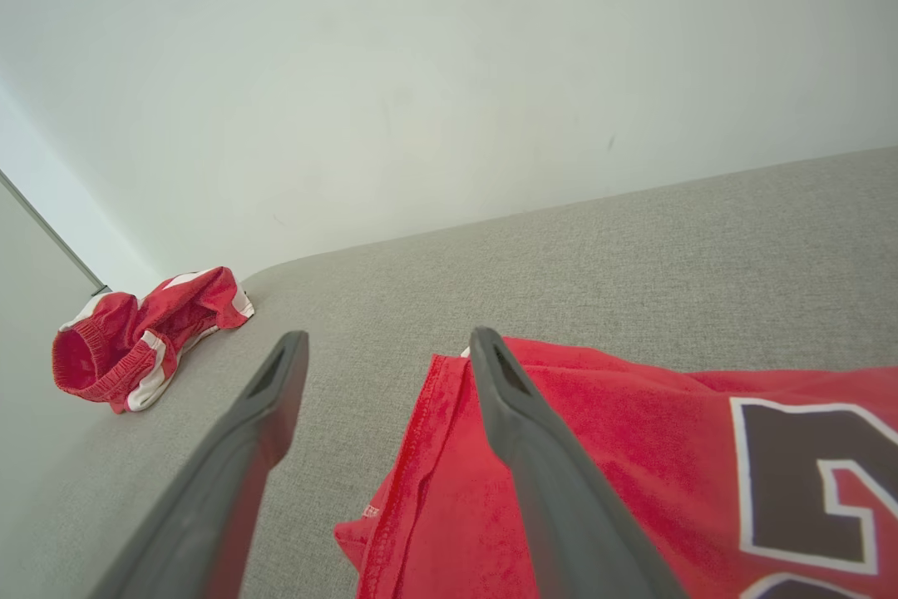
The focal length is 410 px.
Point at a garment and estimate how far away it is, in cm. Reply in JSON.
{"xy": [120, 346], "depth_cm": 43.3}
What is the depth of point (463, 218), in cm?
61.8
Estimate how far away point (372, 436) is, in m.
0.244
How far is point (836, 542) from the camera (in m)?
0.096
